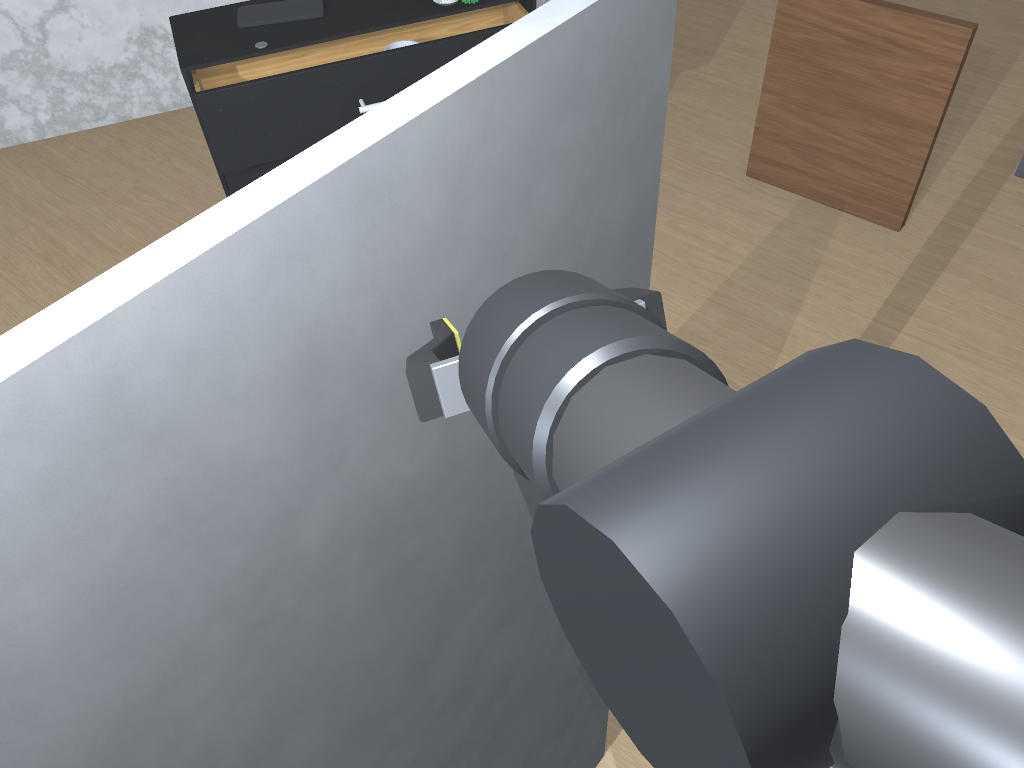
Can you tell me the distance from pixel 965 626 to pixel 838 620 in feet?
0.064

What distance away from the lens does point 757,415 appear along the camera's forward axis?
173mm

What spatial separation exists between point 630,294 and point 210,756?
1.109 feet

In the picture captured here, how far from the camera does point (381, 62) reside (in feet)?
4.802

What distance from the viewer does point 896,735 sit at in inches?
5.49

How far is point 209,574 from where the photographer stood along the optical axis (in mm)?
386

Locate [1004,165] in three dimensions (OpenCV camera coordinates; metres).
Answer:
(1.464, -0.650, 2.500)

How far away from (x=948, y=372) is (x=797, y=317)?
0.366 meters

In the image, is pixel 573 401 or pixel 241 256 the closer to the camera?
pixel 573 401

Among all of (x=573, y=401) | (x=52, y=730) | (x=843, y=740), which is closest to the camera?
(x=843, y=740)

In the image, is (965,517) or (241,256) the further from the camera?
(241,256)

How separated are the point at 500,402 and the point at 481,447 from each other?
0.272 metres

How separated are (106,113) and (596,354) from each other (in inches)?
123.47

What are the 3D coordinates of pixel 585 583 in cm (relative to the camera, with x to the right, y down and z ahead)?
(1.5, 4.2, 17.5)

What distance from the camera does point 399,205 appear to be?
37.3cm

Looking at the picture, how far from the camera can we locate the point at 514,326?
0.915 feet

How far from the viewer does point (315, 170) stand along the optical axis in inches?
13.09

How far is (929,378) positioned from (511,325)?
0.459ft

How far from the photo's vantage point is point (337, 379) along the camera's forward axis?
39.5 cm

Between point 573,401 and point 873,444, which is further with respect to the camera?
point 573,401

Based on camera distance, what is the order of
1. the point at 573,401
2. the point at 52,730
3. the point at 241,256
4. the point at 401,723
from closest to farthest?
the point at 573,401, the point at 241,256, the point at 52,730, the point at 401,723

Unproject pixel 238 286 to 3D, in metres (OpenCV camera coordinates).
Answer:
(-0.105, -0.037, 0.321)

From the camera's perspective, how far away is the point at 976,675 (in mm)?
133
